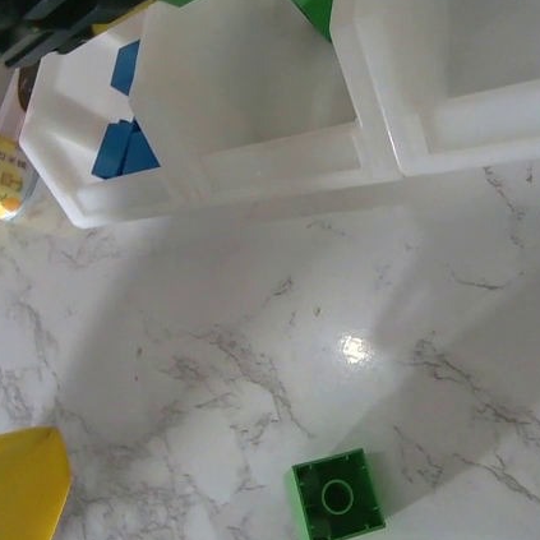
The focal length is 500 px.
Could you tell me the width of the green lego seen at (335, 507)? (Unit: metres) Return JSON. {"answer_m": 0.034}
Looking at this photo, what's the depth of the green lego seen at (335, 507)? (Unit: metres) Return JSON. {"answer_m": 0.202}
